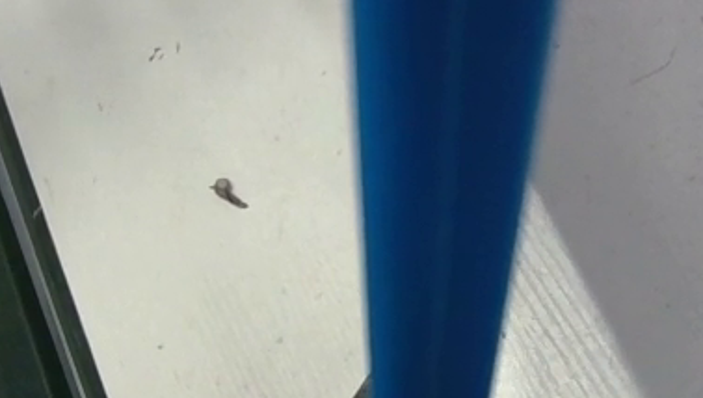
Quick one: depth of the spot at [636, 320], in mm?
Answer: about 261 mm
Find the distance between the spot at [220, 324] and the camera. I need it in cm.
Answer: about 36.8 cm
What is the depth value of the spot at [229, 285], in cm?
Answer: about 36.9 cm
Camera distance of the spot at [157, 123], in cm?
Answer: about 41.7 cm
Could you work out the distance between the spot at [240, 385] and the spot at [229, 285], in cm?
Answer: about 4.6 cm
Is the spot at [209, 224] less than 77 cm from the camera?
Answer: yes
